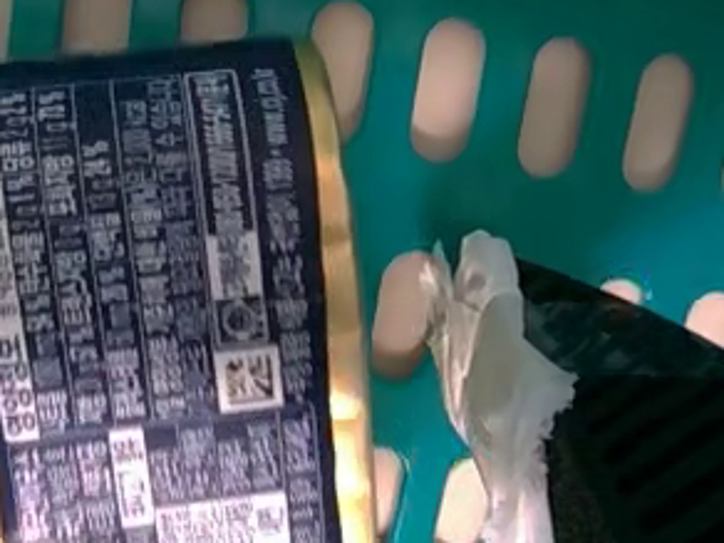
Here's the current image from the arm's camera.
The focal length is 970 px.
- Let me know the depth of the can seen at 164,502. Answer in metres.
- That's 0.10 m.
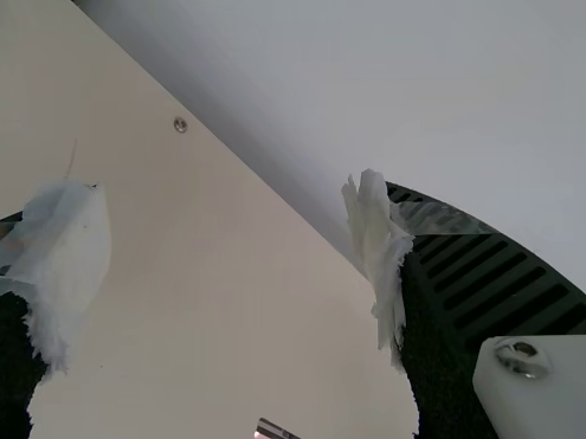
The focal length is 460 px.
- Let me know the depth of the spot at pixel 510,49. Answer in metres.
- That's 0.34 m.
